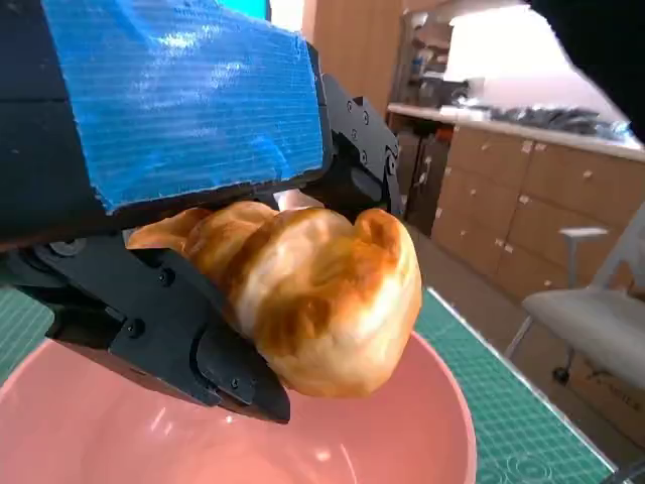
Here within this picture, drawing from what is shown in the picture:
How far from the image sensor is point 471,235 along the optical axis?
7.745 feet

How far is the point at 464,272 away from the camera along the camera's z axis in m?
2.352

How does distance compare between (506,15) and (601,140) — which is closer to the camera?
(601,140)

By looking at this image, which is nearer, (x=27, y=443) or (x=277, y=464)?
(x=27, y=443)

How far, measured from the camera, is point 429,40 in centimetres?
349.1

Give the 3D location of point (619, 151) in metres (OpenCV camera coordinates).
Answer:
(1.222, -0.381, 1.604)

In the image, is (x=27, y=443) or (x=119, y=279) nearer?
(x=119, y=279)

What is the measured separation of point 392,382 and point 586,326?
104.9cm

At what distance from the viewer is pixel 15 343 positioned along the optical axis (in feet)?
1.030

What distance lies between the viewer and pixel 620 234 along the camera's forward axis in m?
1.597

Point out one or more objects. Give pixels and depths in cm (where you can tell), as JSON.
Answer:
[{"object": "bread", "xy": [323, 292]}, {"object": "pink bowl", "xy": [442, 424], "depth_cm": 18.9}]

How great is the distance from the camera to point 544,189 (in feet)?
6.282

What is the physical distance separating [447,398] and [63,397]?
179 mm

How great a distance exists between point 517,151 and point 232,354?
2289 mm

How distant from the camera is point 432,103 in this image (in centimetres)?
314.8

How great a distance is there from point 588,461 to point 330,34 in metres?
3.862

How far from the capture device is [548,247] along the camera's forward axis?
6.190ft

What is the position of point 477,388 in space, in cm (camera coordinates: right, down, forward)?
(12.9, 12.0, 32.6)
